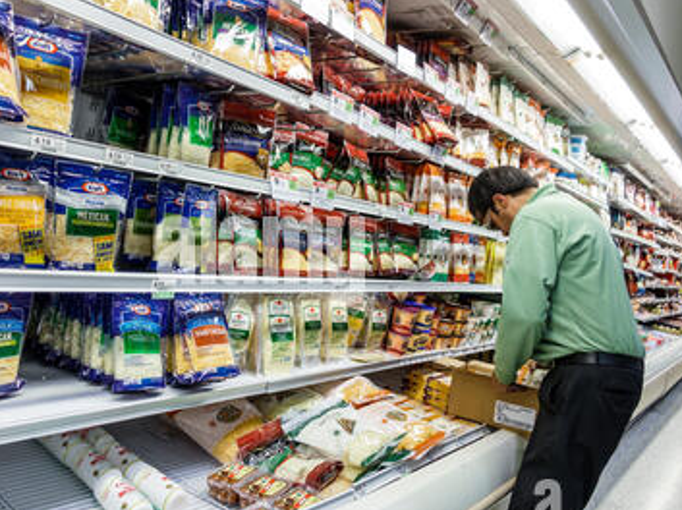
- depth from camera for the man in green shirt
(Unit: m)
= 1.81
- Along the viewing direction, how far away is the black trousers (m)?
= 1.78
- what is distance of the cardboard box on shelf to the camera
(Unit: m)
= 2.13
